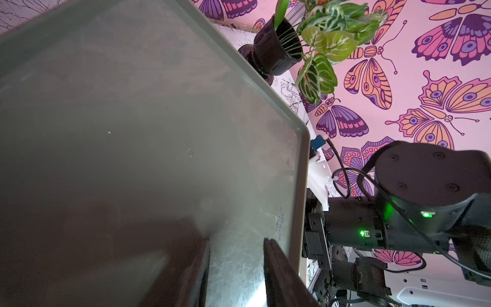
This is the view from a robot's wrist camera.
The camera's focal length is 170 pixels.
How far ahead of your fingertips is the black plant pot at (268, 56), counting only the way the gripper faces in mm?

304

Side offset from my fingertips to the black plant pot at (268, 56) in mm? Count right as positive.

58

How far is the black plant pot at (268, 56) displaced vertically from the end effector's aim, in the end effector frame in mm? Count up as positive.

89

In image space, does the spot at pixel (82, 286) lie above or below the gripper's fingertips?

below

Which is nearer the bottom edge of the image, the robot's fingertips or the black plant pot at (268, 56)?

the robot's fingertips

